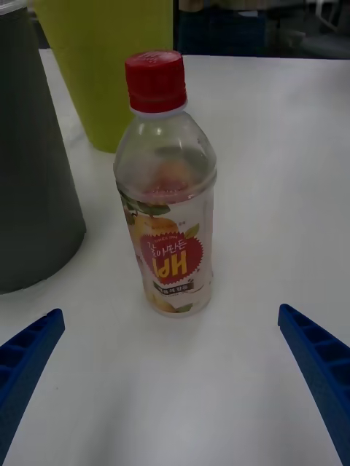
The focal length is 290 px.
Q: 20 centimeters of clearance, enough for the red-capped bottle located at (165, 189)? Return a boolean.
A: true
